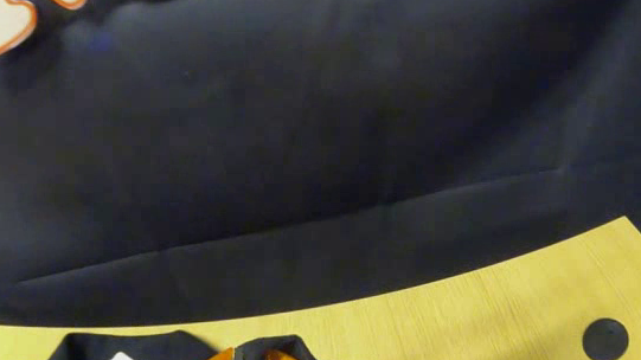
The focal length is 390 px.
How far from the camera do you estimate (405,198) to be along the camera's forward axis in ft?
1.693

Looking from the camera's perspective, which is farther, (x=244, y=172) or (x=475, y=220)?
(x=475, y=220)

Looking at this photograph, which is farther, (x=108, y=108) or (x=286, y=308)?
(x=286, y=308)

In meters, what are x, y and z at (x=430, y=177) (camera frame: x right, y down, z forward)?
(0.147, -0.007, 0.504)

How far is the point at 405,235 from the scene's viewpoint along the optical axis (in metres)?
0.550

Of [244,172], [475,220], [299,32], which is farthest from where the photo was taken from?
[475,220]

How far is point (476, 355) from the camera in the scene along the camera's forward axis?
0.277m

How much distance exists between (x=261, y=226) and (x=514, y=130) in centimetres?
37.5

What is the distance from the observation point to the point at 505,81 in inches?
17.47

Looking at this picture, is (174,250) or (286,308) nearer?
(174,250)

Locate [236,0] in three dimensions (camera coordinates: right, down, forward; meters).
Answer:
(-0.073, -0.205, 0.348)

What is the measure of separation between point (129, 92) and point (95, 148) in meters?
0.091

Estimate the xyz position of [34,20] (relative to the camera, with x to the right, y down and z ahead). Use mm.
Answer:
(-291, -208, 306)

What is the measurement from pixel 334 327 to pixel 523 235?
438 millimetres

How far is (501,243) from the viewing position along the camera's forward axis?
60.5cm

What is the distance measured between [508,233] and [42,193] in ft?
2.317

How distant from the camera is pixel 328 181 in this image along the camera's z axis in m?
0.481

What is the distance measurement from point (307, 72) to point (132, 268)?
39.0cm

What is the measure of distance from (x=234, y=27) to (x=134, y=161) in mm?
209

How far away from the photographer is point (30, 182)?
404 mm

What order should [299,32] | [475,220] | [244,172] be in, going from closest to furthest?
[299,32] < [244,172] < [475,220]

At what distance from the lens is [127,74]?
0.365 meters

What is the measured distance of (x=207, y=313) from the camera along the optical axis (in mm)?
576
